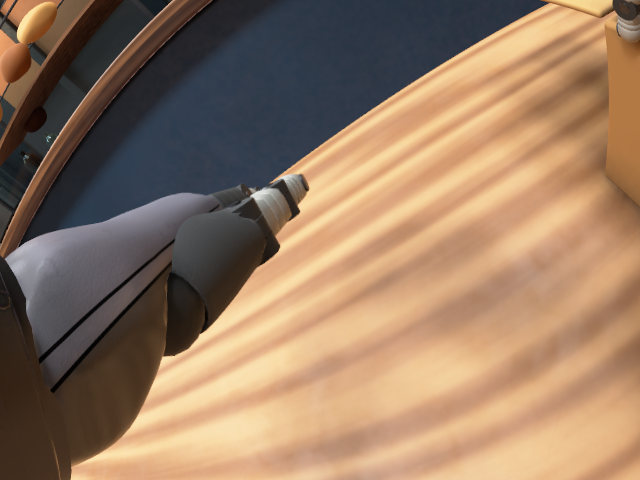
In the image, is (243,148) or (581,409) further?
(243,148)

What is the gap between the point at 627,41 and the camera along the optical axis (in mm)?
101

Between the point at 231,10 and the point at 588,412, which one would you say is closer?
the point at 588,412

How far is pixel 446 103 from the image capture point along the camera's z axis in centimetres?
35.7

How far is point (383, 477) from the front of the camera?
7.48 inches

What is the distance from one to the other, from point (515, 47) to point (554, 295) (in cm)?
34.6

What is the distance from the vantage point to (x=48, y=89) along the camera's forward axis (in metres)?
1.333

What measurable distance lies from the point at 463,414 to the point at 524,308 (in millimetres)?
85

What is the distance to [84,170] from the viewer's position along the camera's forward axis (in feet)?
4.343

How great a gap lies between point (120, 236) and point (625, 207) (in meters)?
0.305

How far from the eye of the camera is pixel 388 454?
7.82 inches

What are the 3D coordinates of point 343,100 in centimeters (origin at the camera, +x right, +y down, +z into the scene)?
(10.9, -65.0, 145.2)

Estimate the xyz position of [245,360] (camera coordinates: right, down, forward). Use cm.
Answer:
(-7.7, 12.5, 32.3)

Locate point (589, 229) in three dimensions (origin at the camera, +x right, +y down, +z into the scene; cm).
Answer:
(20.4, -0.8, 19.4)

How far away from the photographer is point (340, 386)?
9.87 inches

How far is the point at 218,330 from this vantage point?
37.2 cm

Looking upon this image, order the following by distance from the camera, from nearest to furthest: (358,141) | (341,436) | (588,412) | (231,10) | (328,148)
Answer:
(588,412) → (341,436) → (358,141) → (328,148) → (231,10)

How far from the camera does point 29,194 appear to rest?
116.9cm

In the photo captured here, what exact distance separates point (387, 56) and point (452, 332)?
1.452m

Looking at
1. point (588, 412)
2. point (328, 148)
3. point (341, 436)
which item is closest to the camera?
point (588, 412)

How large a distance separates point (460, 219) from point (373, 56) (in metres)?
1.337

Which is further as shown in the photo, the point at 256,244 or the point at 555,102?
the point at 555,102

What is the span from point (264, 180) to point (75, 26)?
122.4 cm
